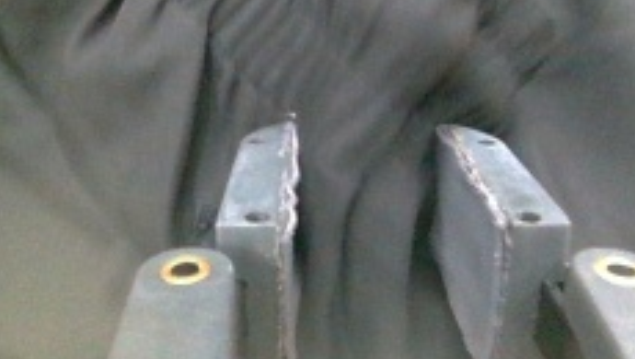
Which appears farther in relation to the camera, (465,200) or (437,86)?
(437,86)

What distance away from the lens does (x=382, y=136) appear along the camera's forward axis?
145 mm

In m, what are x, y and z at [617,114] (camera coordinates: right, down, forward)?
(0.079, -0.017, 0.158)

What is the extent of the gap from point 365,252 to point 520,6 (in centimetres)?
8.4

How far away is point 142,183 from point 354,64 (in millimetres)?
63

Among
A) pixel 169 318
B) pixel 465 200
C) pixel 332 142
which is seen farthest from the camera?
pixel 332 142

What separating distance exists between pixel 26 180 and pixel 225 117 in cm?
6.1

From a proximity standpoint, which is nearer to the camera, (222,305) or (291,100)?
(222,305)

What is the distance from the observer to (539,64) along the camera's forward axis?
164 millimetres

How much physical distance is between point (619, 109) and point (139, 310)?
0.141 metres

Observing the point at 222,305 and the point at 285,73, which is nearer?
the point at 222,305

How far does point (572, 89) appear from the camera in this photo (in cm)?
16.2

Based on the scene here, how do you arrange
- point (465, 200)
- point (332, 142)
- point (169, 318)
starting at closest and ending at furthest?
1. point (169, 318)
2. point (465, 200)
3. point (332, 142)

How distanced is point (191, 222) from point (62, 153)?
0.047 m

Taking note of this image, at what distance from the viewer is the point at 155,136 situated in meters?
0.157

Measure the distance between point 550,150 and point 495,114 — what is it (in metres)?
0.017

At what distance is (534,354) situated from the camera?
0.079 meters

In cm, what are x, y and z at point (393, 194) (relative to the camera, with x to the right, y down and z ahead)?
(1.7, 0.3, 13.9)

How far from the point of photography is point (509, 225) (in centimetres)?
7.5

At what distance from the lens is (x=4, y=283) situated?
164mm

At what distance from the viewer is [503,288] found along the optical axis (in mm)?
78

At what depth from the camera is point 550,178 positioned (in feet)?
0.494

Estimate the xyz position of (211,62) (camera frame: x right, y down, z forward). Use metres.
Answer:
(-0.029, -0.032, 0.161)
